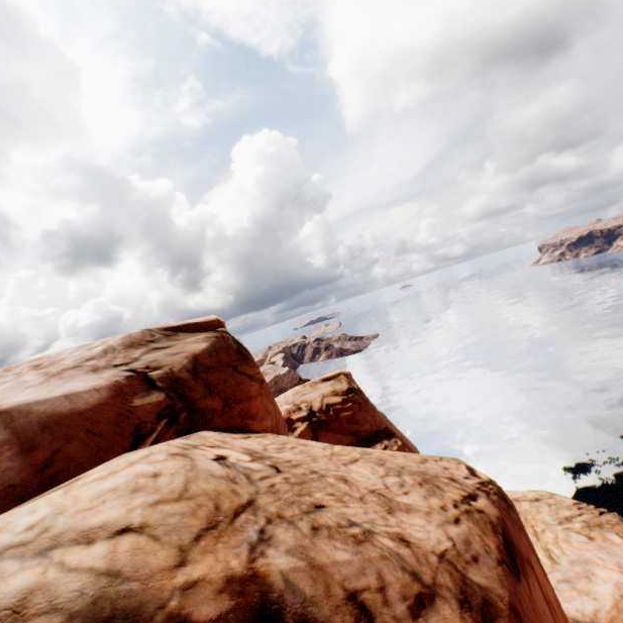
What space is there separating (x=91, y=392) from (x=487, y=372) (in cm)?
7507

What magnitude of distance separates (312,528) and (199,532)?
5.14ft

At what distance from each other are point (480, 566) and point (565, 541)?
11092 mm

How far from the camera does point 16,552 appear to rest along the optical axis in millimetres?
3035

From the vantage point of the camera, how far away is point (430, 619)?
3632 millimetres

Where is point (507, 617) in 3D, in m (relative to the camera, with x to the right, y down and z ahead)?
(2.54, 3.99, 4.15)

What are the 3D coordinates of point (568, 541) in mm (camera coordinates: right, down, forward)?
(9645, 8677, 11992)

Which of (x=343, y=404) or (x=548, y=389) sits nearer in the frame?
(x=343, y=404)

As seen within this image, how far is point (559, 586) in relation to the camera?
10.8 meters

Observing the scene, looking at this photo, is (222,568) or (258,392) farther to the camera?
(258,392)

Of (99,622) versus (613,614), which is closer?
(99,622)

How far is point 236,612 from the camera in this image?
9.56 ft

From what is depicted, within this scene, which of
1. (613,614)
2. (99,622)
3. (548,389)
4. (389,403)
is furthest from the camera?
(389,403)

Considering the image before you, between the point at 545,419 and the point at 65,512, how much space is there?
188ft

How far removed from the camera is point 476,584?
176 inches

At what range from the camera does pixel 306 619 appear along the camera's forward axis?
10.2 ft

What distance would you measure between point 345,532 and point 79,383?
7.66 meters

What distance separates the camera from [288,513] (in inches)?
186

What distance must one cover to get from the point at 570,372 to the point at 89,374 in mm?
71079

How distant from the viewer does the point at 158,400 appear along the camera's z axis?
848 cm

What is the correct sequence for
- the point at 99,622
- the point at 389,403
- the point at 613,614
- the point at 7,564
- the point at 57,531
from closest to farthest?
1. the point at 99,622
2. the point at 7,564
3. the point at 57,531
4. the point at 613,614
5. the point at 389,403

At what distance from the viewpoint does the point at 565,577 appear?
35.7ft

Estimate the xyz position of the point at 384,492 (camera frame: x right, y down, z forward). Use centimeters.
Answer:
(144, 361, 637)
